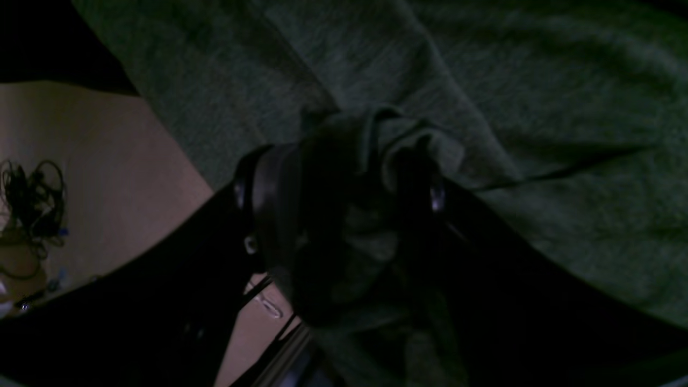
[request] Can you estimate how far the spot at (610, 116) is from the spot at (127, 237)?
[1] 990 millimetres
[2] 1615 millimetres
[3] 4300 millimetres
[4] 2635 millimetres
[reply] [2]
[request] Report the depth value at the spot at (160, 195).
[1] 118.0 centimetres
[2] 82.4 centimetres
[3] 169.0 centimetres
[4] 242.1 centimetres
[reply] [1]
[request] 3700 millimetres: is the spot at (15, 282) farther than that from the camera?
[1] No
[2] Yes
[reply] [1]
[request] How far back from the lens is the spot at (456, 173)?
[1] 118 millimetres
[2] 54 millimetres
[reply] [1]
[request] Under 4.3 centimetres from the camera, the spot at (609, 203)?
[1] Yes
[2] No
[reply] [2]
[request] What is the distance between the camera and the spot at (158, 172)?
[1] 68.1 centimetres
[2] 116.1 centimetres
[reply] [2]
